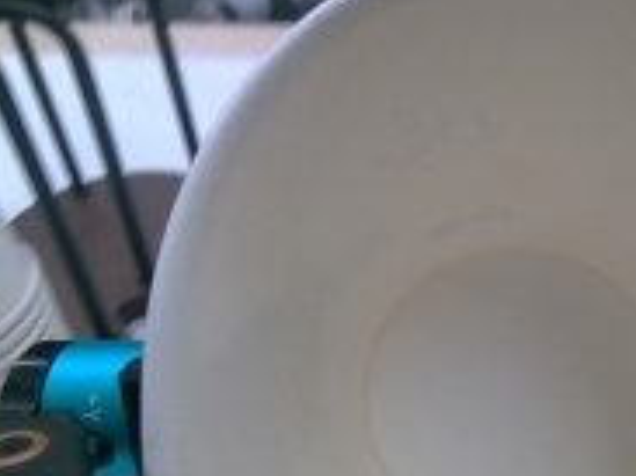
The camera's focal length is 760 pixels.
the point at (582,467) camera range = 10.5 cm
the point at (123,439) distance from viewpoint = 8.4 cm
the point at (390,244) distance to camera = 10.3 cm
